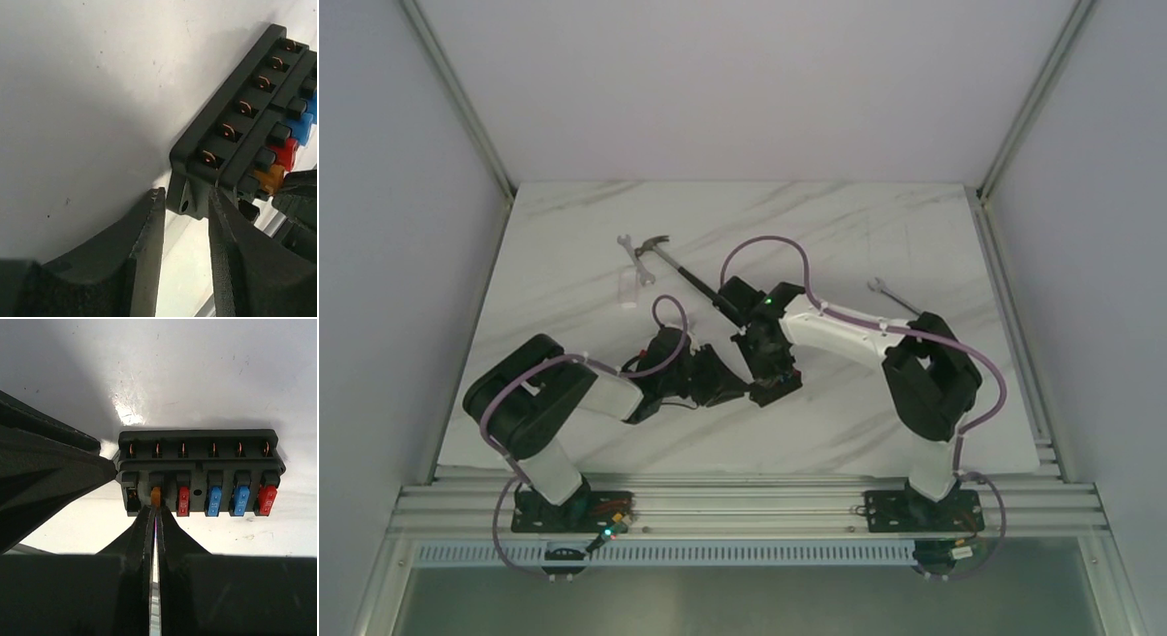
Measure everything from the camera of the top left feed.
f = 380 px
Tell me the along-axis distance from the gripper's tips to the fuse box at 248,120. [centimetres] around 2.8 cm
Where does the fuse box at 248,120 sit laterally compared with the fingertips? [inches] right by 1.3 in
